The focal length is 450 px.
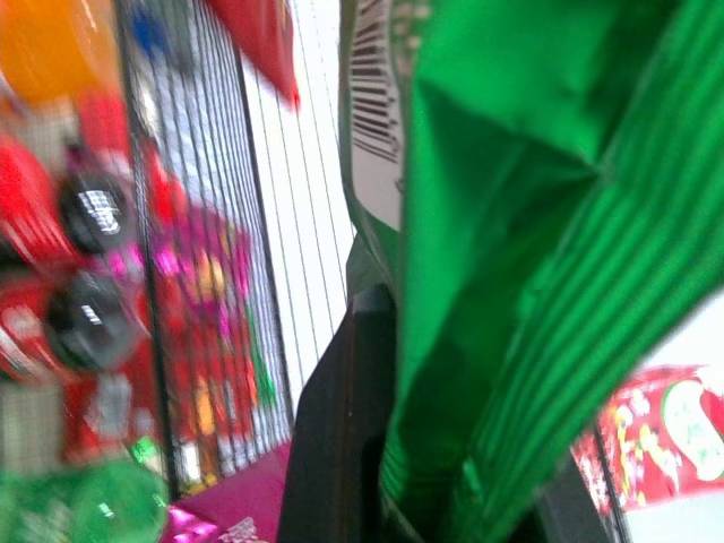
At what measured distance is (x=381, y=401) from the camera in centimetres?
6.4

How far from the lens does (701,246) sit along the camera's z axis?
41 mm

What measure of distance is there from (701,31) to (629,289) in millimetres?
24

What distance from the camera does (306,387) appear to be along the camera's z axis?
0.068 metres

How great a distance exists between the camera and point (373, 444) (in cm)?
6.1

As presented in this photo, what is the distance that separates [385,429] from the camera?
0.203 feet

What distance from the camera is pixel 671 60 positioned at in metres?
0.040

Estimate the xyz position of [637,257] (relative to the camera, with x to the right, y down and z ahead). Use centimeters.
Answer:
(2.8, -0.1, 4.4)

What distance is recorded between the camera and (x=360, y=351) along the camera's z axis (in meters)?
0.070

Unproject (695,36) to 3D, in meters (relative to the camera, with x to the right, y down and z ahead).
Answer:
(0.030, -0.020, 0.039)

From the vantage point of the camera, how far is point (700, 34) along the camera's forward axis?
0.132 feet

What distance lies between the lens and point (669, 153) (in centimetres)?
4.2

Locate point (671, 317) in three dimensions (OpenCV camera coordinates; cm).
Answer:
(3.0, 0.5, 4.3)
